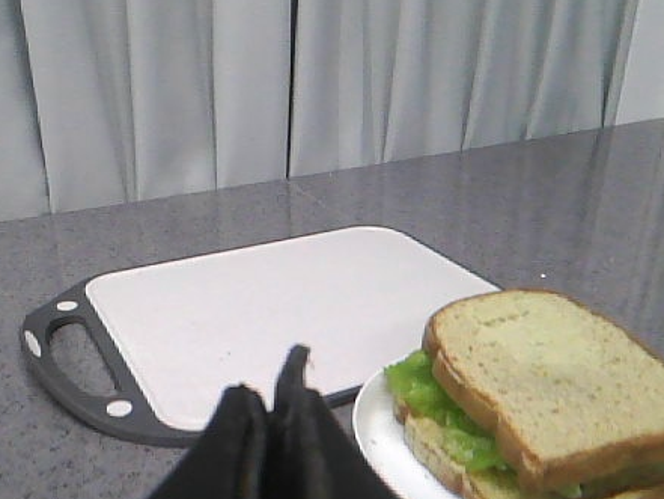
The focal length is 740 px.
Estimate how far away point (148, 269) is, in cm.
62.8
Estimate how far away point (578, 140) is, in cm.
103.3
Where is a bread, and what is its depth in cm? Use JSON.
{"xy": [577, 403], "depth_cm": 35.9}
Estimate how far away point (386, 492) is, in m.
0.088
